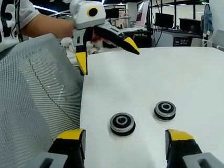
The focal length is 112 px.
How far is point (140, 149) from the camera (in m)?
0.15
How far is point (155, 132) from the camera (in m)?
0.17
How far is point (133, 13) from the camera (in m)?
3.98
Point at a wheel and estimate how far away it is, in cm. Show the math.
Location: (122, 123)
Edges: (109, 124), (135, 124)
Apparent size = 135 - 109 = 26 px
Real size: about 4.4 cm
Distance = focal length * real size / apparent size = 112 * 4.4 / 26 = 19.0 cm
